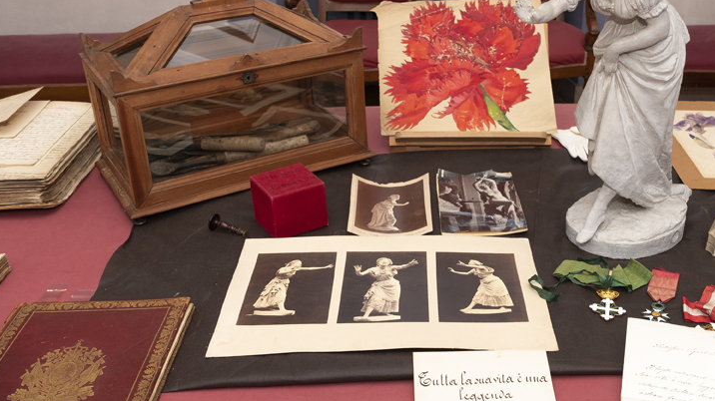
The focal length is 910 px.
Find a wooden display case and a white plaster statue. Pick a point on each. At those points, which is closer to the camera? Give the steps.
Wooden display case: at (223, 100), depth: about 141.7 cm
White plaster statue: at (624, 95), depth: about 125.1 cm
Comparison: 125.1 < 141.7
Closer to the camera: white plaster statue
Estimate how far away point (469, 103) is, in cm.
163.5
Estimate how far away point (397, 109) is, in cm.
162.7
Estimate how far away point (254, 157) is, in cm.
148.5
